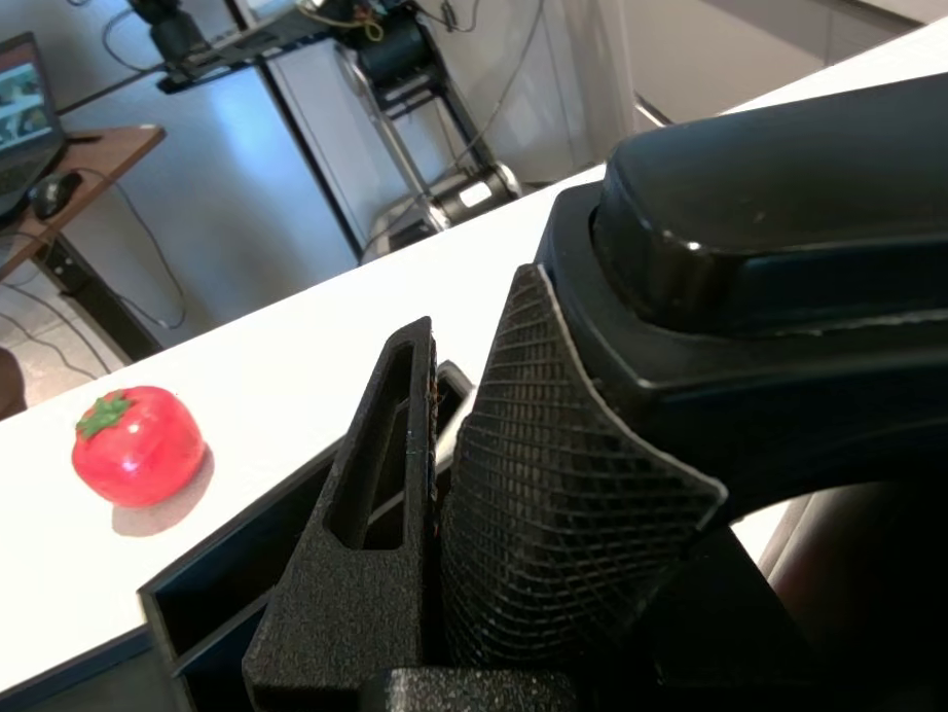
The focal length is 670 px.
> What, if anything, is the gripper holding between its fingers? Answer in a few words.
Nothing that can be seen.
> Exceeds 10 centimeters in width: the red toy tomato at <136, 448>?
No
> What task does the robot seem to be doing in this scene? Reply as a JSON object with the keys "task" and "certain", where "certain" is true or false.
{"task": "possibly picking up the red toy tomato and putting it in the black container", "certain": false}
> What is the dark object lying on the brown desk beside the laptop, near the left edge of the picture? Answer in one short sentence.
It is a black computer mouse.
